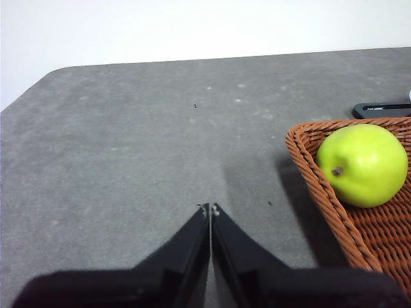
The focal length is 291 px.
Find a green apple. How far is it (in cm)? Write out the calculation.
Position in the image: (362, 164)
Opposite edges: (339, 128), (391, 199)
Size in pixels = √((391 − 339)² + (199 − 128)²) = 88 px
True size ≈ 7.1 cm
Distance = focal length × true size / size in pixels = 291 × 7.1 / 88 = 23.5 cm
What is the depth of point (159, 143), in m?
0.396
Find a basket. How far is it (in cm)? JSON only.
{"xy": [321, 186], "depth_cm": 22.2}
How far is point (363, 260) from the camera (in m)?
0.174
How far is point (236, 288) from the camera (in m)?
0.074
